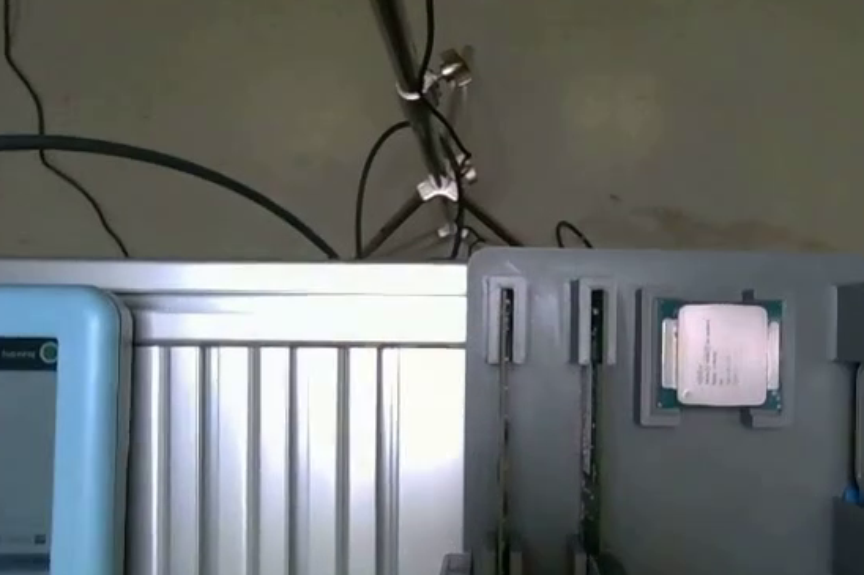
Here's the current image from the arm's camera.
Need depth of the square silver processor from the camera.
Roughly 25.5 centimetres.
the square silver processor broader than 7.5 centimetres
Nope
